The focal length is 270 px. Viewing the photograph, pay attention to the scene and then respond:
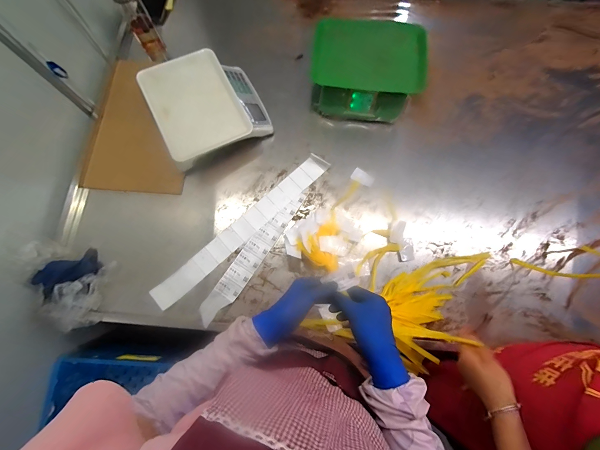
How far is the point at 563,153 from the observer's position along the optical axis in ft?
2.386

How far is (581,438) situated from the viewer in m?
0.324

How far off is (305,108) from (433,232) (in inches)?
19.73

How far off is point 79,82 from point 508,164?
1.247 m

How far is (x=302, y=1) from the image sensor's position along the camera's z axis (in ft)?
2.926

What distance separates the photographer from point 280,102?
0.797 metres

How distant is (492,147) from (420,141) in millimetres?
199

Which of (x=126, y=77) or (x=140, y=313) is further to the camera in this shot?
(x=126, y=77)

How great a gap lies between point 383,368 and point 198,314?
0.440 meters

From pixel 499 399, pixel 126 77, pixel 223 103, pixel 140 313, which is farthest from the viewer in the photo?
pixel 126 77

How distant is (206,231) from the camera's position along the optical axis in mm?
699

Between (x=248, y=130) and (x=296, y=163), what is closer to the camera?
(x=248, y=130)

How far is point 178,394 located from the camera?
37.8cm

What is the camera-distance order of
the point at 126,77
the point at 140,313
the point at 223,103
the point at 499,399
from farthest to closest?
the point at 126,77 > the point at 223,103 > the point at 140,313 > the point at 499,399

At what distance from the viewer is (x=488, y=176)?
2.411ft

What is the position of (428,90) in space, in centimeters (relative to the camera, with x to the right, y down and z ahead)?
(38.3, -39.8, 79.9)

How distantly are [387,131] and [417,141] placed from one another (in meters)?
0.087

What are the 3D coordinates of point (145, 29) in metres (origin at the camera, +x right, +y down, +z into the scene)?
(-0.463, -0.584, 0.804)

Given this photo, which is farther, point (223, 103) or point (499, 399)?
point (223, 103)

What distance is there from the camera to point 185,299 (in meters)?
0.648

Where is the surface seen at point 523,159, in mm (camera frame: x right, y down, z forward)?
(612, -179, 734)

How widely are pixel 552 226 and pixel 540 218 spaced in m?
0.032

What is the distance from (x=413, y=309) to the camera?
2.055ft
